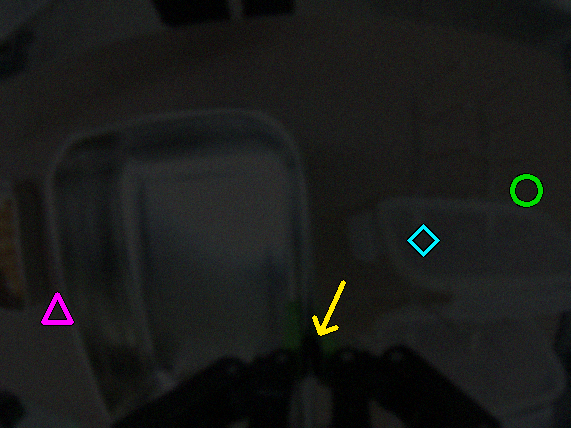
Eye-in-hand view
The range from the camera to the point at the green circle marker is 312 mm.
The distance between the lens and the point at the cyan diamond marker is 329 mm.
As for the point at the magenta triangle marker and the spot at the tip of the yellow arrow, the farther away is the point at the magenta triangle marker.
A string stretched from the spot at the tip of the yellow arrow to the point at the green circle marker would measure 336 mm.
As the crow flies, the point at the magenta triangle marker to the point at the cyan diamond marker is 496 mm.
